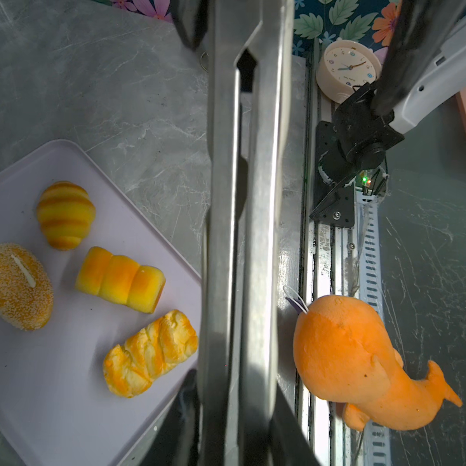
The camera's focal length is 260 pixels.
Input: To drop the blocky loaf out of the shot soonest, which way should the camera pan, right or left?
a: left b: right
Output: b
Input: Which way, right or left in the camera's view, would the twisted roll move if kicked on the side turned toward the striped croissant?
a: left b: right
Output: b
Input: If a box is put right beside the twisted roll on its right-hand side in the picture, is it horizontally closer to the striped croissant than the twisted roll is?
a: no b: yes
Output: a
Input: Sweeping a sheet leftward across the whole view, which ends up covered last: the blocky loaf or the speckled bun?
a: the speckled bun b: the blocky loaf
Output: a
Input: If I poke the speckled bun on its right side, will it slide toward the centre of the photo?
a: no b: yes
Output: a
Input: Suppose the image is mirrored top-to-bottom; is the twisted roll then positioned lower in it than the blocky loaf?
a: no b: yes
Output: a
